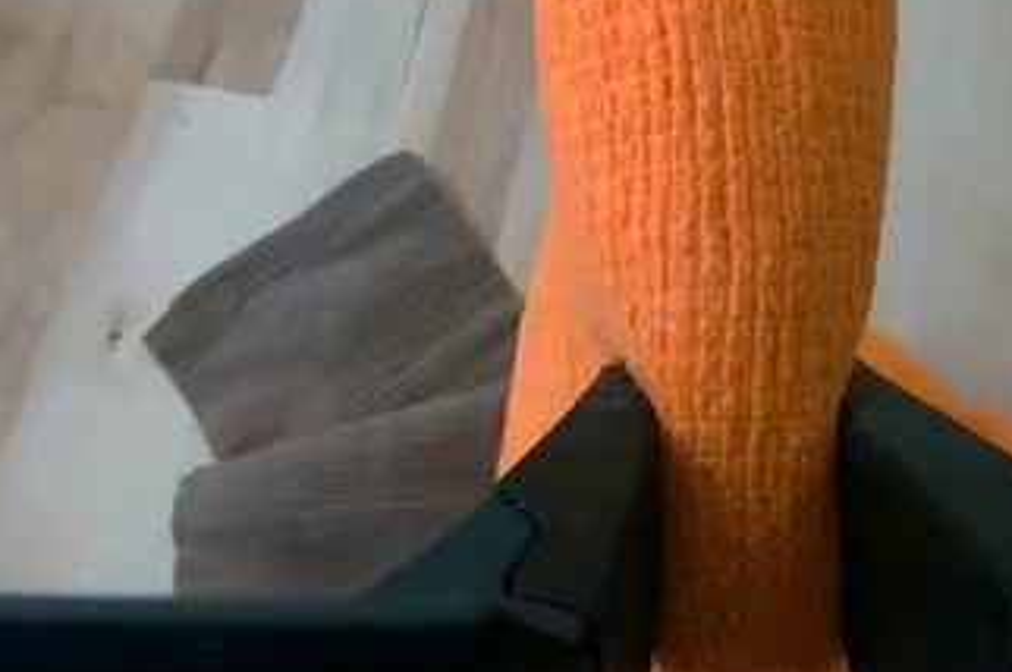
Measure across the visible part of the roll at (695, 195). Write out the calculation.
Actual size ≈ 3.3 cm
Opposite edges: (552, 193), (885, 198)
Apparent size = √((885 - 552)² + (198 - 193)²) = 333 px
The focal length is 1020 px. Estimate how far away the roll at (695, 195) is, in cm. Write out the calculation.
Distance from the camera = focal length × actual size / apparent size = 1020 × 3.3 / 333 = 10.1 cm
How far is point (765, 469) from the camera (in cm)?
9.1
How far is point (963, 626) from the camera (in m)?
0.065
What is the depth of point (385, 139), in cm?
33.9
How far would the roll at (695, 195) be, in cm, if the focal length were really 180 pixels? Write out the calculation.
Distance from the camera = focal length × actual size / apparent size = 180 × 3.3 / 333 = 1.8 cm
